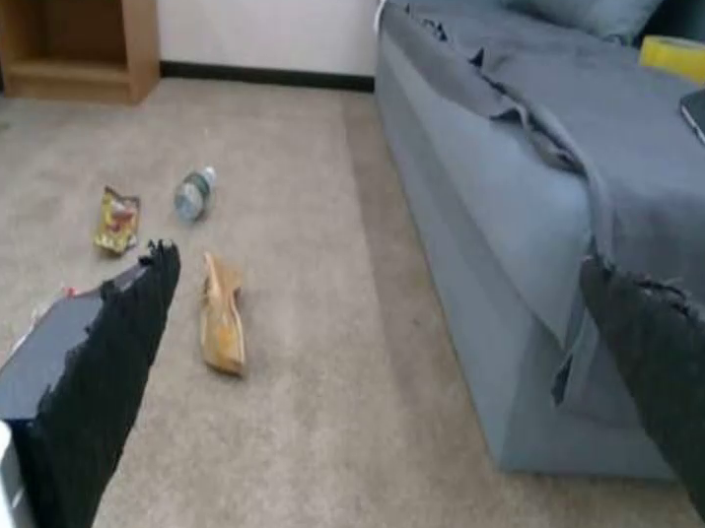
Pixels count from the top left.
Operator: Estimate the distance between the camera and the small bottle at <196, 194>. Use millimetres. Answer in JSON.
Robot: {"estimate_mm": 982}
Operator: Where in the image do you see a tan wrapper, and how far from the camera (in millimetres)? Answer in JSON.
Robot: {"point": [223, 315], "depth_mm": 691}
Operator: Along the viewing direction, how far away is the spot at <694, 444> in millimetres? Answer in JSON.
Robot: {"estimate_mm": 92}
